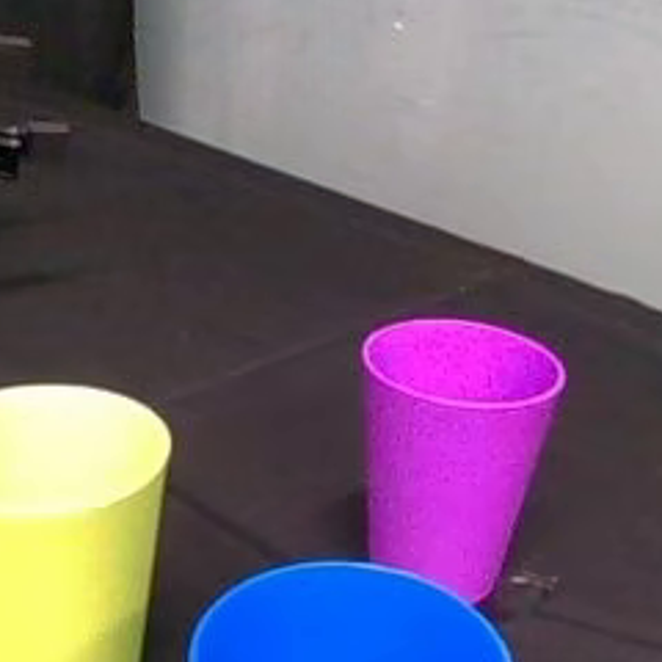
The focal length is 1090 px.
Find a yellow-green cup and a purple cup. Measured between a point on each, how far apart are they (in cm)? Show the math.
Yellow-green cup: pixel (37, 481), depth ~ 30.3 cm
Purple cup: pixel (473, 417), depth ~ 31.5 cm
Offset in the image plane ~ 12.4 cm
Depth offset = 31.5 - 30.3 = 1.2 cm
Straight-line distance = sqrt(offset in the image plane**2 + depth offset**2) = sqrt(12.4**2 + 1.2**2) = 12.5 cm
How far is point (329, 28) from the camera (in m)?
1.096
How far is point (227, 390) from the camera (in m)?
0.488
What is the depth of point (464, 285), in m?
0.632
